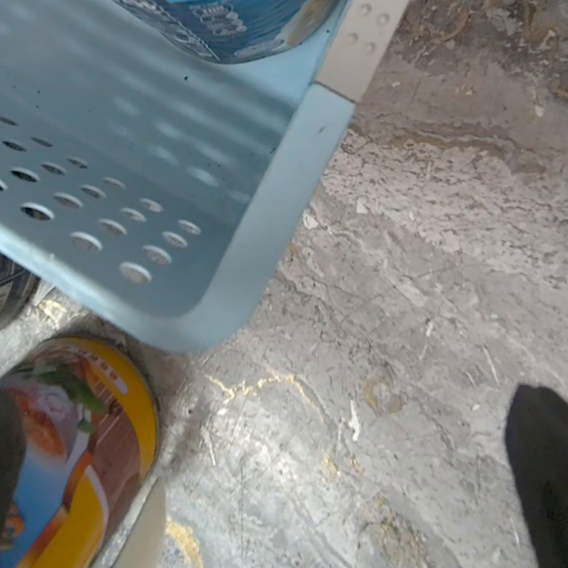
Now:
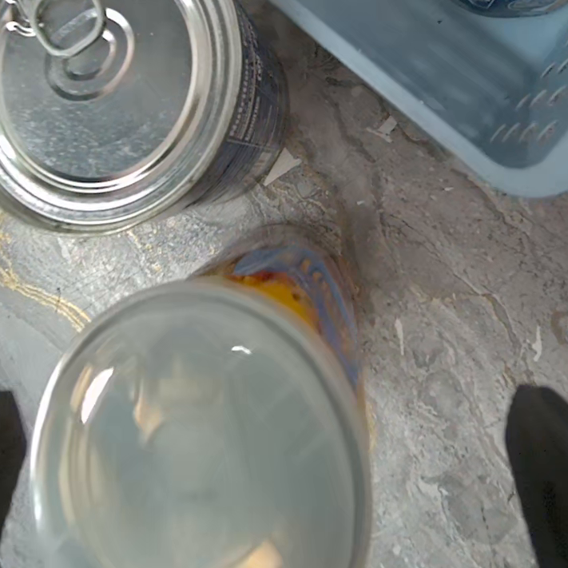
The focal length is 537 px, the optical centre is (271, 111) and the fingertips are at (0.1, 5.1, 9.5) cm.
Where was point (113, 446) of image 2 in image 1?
out of view
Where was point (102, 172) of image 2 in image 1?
out of view
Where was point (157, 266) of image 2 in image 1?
out of view
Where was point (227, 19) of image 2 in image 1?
out of view
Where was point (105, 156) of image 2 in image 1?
out of view
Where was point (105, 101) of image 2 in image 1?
out of view
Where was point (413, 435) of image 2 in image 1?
[241, 553]
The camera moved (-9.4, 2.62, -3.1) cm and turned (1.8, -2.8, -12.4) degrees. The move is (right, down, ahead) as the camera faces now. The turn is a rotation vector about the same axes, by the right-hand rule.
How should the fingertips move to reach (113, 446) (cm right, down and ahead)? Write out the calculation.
Match in image 1: out of view, so can't triangulate
Estimated depth ~ 10.3 cm
Right of the camera ~ -3.0 cm
Down from the camera ~ 6.0 cm
From the fingertips = (right, down, depth) - fingertips = (-3.0, 6.0, 10.3) - (0.1, 5.1, 9.5) = (-3.1, 0.9, 0.8) cm
Between the fingers? maybe
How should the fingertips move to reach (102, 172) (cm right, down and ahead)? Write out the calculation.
Match in image 1: out of view, so can't triangulate
Estimated depth ~ 14.4 cm
Right of the camera = (x - centre x) * depth / focal length = (102 - 271) * 14.4 / 537 = -4.5 cm
Down from the camera = (y - centre y) * depth / focal length = (172 - 111) * 14.4 / 537 = 1.6 cm
From the fingertips = (right, down, depth) - fingertips = (-4.5, 1.6, 14.4) - (0.1, 5.1, 9.5) = (-4.6, -3.5, 4.9) cm
Between the fingers? no
